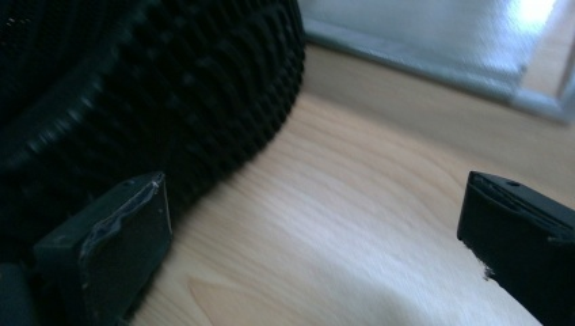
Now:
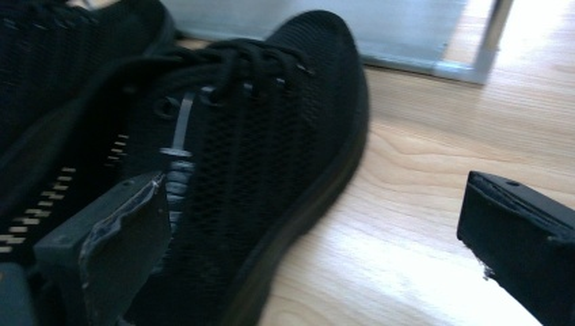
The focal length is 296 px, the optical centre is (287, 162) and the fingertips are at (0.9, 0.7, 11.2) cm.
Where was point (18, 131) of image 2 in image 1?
[12, 107]
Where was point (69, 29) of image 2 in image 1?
out of view
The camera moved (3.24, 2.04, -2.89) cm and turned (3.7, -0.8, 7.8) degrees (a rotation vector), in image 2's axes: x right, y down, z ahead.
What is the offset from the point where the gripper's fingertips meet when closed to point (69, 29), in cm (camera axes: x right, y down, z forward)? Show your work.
In image 1: out of view, so can't triangulate
Depth by eye ≈ 24.8 cm
Right of the camera ≈ -18.4 cm
Down from the camera ≈ -11.3 cm
Offset = (right, down, depth) - fingertips = (-18.4, -11.3, 24.8) - (0.9, 0.7, 11.2) = (-19.3, -12.0, 13.6) cm
Between the fingers? no
